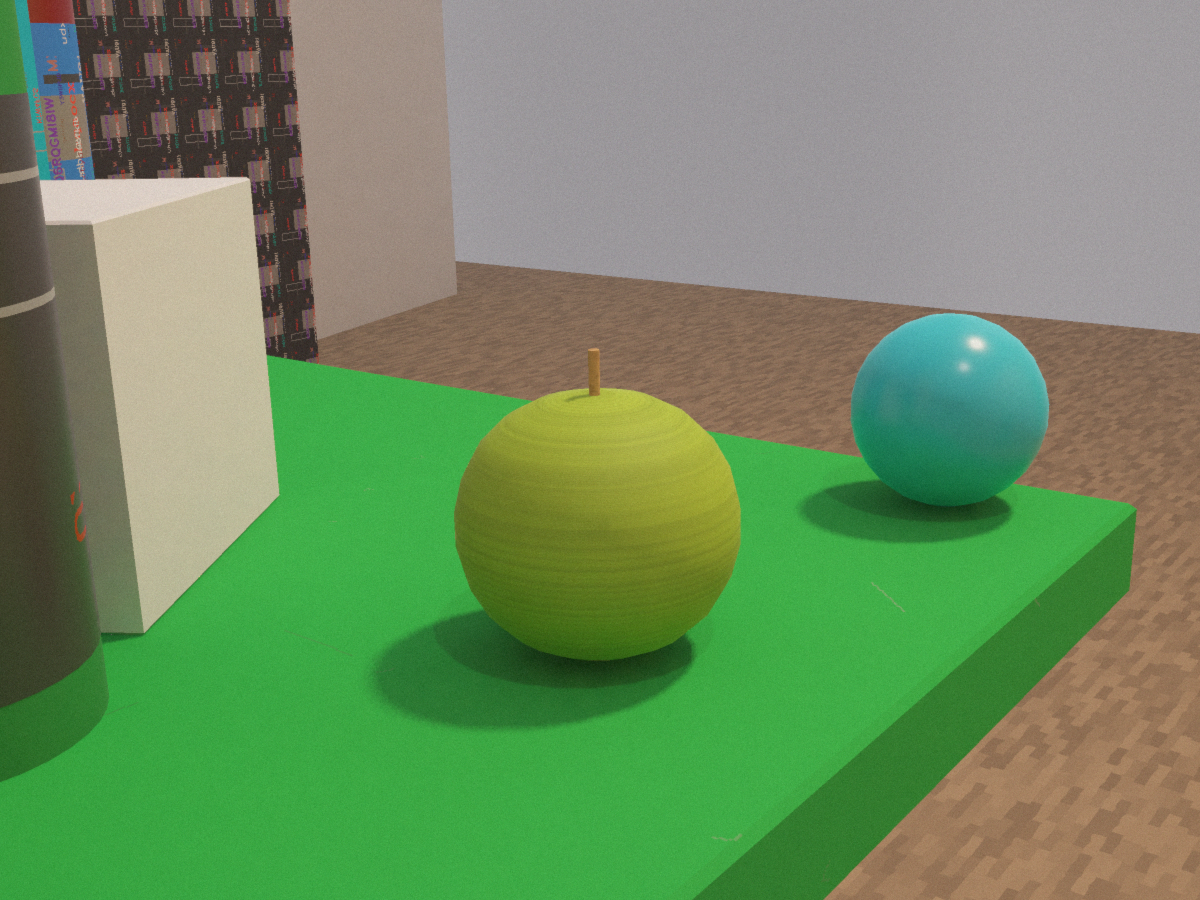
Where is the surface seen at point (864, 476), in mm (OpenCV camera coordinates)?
(85, 8, 437)

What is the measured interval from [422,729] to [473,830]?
1.60 inches

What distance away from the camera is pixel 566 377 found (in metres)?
3.945

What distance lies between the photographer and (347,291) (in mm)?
4682

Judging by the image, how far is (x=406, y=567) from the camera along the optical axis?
0.369 meters

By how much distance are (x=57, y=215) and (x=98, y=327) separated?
0.029 metres

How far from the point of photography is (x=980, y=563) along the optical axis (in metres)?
0.362

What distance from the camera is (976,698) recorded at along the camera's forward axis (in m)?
0.321

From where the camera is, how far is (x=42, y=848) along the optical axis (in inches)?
9.49

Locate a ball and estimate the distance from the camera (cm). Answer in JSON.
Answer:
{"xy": [949, 409], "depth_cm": 37.6}

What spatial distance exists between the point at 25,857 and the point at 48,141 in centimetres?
46.1

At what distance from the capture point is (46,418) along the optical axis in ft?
0.865

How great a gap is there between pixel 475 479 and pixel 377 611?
0.063 meters

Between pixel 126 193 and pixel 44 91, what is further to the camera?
pixel 44 91

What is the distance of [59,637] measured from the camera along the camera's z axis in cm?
27.1

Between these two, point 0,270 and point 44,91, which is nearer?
point 0,270

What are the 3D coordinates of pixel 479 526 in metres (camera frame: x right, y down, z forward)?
(-0.026, 0.016, 0.290)

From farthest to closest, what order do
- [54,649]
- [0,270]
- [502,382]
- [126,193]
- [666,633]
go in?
[502,382] → [126,193] → [666,633] → [54,649] → [0,270]
